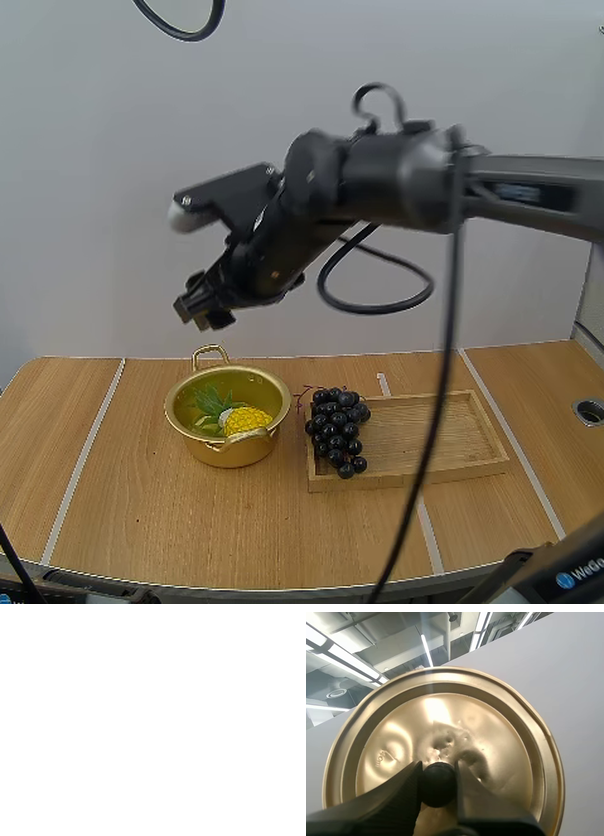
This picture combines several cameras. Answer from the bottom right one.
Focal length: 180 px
From where the picture was taken, the spot at (552, 757) is about 0.127 m away.
Measured in 3D, the distance from the lid at (492, 733) to the spot at (380, 700) is 0.088 m.
From the lens, the lid at (492, 733) is about 0.137 m away.
Relative to the camera, the spot at (469, 780) sits at a depth of 0.089 m.
The camera depth at the spot at (380, 700) is 0.136 m.
By my estimate, the spot at (540, 662) is 0.282 m from the camera.
From the viewpoint of this photo, the spot at (581, 759) is 0.251 m away.
From the lens, the spot at (581, 820) is about 0.229 m away.
